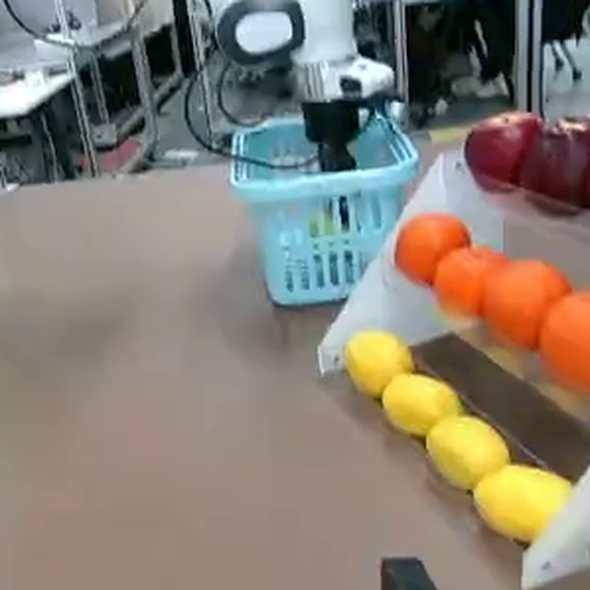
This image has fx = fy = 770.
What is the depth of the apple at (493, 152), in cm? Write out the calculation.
Actual size ≈ 7.3 cm
Edge pixels: (479, 184), (513, 112)
Apparent size = sqrt((513 - 479)^2 + (184 - 112)^2) = 80 px
Distance from the camera = focal length * actual size / apparent size = 770 * 7.3 / 80 = 70.3 cm
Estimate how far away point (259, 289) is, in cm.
105.5
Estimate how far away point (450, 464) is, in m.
0.64
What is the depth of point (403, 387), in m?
0.71
